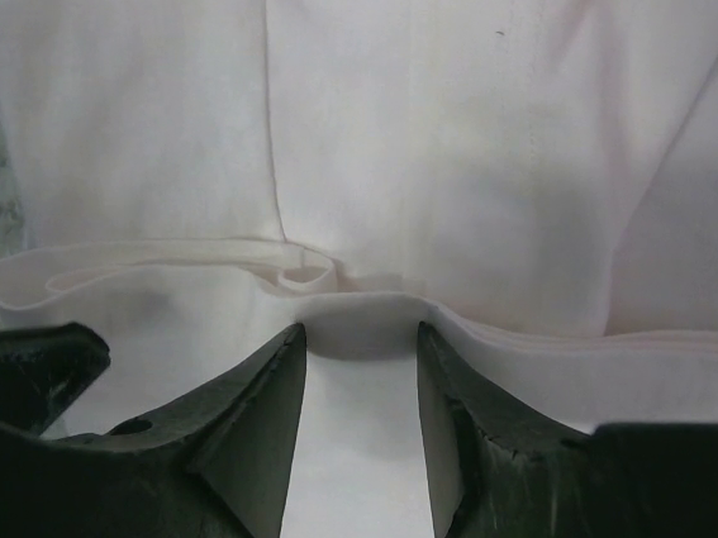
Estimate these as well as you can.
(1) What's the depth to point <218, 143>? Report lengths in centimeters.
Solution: 15.2 centimeters.
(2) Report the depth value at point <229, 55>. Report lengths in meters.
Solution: 0.143 meters.
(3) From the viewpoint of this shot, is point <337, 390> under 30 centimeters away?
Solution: Yes.
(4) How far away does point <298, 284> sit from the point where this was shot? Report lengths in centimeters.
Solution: 15.0 centimeters.
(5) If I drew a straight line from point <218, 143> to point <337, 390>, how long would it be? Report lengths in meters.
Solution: 0.087 meters.
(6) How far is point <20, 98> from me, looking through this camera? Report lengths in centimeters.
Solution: 16.1 centimeters.
